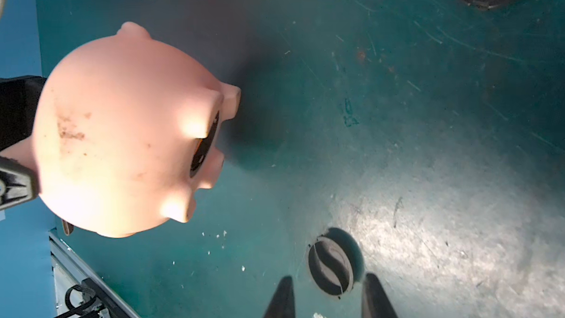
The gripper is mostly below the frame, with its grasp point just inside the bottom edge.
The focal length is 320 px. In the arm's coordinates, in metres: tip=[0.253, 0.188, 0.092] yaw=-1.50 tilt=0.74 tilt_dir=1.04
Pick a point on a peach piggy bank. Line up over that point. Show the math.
Peach piggy bank: at (119, 148)
Going straight down, the gripper lands at: (422, 213)
Error right in the image ~ -0.124 m
Error up in the image ~ 0.031 m
Image right, in the arm's axes = (cos(yaw), sin(yaw)) = (cos(-1.50), sin(-1.50)) = (0.071, -0.997)
Image up, in the arm's axes = (-sin(yaw), cos(yaw)) = (0.997, 0.071)
Move = error right * image right + error up * image up = -0.124 * (0.071, -0.997) + 0.031 * (0.997, 0.071) = (0.022, 0.126) m
Goal = tip + move = (0.253, 0.188) + (0.022, 0.126) = (0.275, 0.314) m
Distance to move = sqrt(0.022**2 + 0.126**2) = 0.128 m
Lined up already (within 0.02 m)? 0.128 >= 0.02, so no
